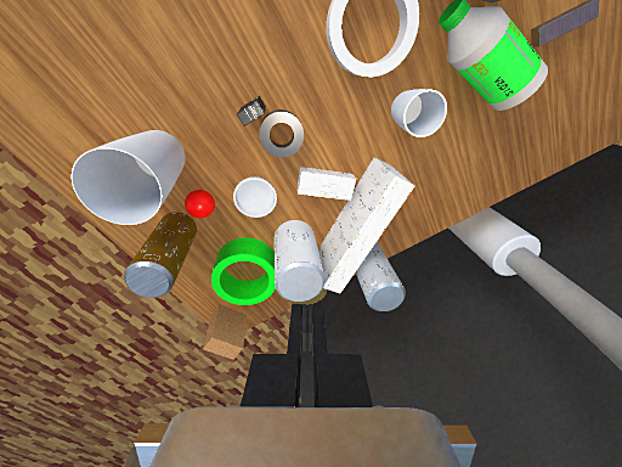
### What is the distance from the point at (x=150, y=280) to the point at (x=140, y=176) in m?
0.14

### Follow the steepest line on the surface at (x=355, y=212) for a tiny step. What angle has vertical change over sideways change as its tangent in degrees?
90

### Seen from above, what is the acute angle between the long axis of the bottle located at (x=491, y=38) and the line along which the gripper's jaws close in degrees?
34

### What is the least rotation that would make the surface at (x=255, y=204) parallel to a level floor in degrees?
1

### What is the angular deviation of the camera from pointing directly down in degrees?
31

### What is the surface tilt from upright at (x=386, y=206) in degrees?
90

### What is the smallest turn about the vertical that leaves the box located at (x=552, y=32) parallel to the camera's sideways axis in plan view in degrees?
25

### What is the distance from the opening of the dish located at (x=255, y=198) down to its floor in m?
0.01

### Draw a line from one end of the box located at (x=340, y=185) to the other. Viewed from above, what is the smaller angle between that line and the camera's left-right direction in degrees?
10

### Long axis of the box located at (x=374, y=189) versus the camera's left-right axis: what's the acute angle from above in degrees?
63

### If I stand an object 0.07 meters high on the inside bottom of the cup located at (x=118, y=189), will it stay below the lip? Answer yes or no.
yes

